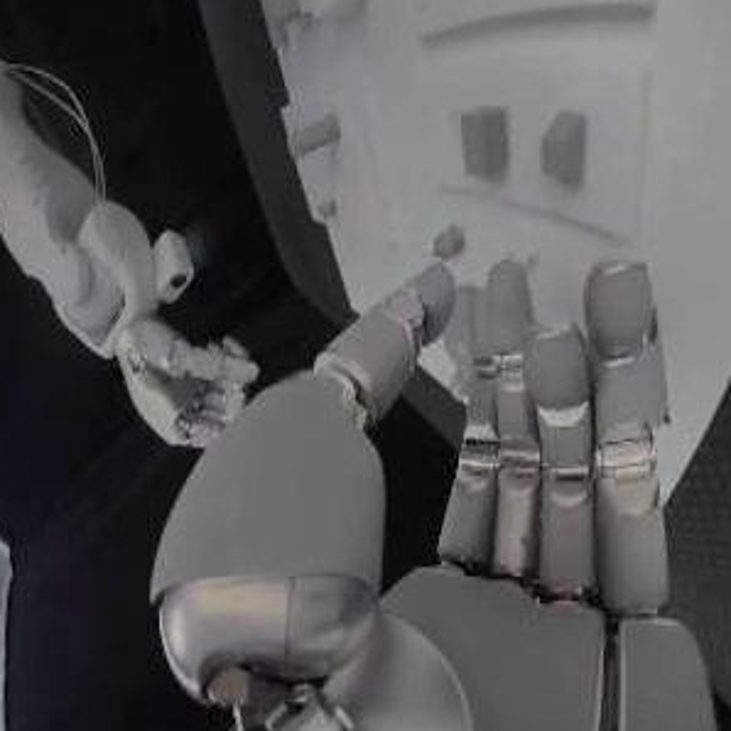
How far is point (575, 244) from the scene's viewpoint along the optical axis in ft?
0.404

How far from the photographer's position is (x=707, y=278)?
0.075m

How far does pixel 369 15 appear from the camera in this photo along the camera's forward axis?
0.159 m

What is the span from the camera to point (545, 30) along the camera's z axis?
0.088 metres

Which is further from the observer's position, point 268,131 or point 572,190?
point 268,131

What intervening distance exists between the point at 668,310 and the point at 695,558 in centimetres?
14.5

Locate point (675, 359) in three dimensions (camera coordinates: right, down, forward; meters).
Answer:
(0.131, -0.003, 0.099)

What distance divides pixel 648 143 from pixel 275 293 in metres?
1.460

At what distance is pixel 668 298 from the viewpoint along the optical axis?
9.3cm

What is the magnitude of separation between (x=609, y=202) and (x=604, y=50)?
0.046 meters

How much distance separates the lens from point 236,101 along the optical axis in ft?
1.656

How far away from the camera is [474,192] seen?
0.161 metres

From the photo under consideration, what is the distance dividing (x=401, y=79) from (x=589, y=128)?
117 mm

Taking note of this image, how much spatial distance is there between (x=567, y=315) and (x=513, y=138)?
7.5 centimetres

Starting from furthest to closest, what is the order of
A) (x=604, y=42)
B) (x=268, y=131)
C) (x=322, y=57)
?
1. (x=268, y=131)
2. (x=322, y=57)
3. (x=604, y=42)

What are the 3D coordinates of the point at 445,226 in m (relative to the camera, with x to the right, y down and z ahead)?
(0.049, -0.072, 0.201)

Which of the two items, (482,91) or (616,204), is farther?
(482,91)

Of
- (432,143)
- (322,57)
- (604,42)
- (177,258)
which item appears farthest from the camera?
(177,258)

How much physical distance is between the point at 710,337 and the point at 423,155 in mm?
169

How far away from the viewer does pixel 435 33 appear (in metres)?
0.124

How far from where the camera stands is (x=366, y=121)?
0.680 ft

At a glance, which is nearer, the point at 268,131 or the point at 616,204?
the point at 616,204

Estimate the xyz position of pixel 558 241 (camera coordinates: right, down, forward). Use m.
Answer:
(0.087, -0.047, 0.130)
